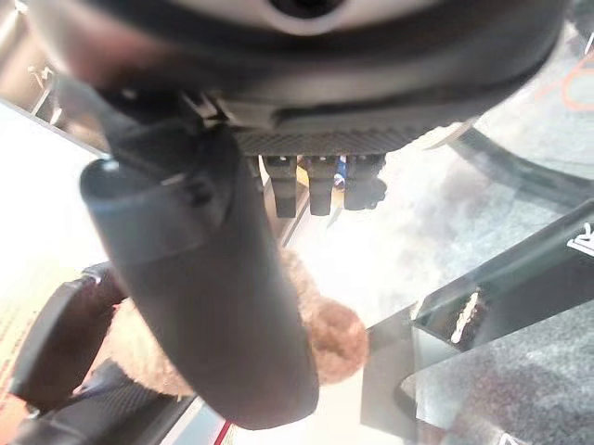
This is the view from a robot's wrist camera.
In this picture, how far from the camera is the spot at pixel (72, 44)?
It's 1.7 inches away.
In terms of distance from the camera, does the spot at pixel (122, 178) exceed the spot at pixel (45, 316)?
nope
How far is the spot at pixel (133, 256) to the spot at pixel (368, 158)?
Around 3.3 inches, point to point.
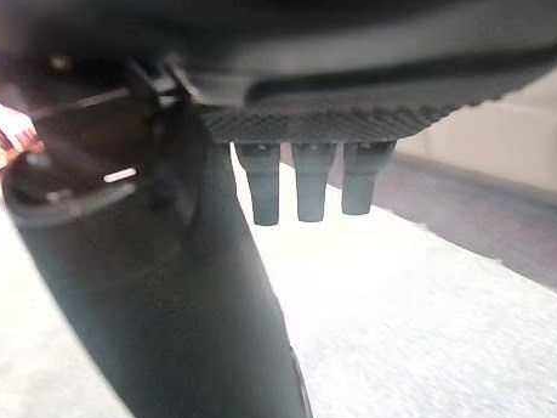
In this picture, how far from the camera is the spot at pixel (228, 373)?
It's 2.7 inches away.
How far is the spot at pixel (214, 238) to the spot at pixel (199, 402)?
Around 1.3 inches, point to point.
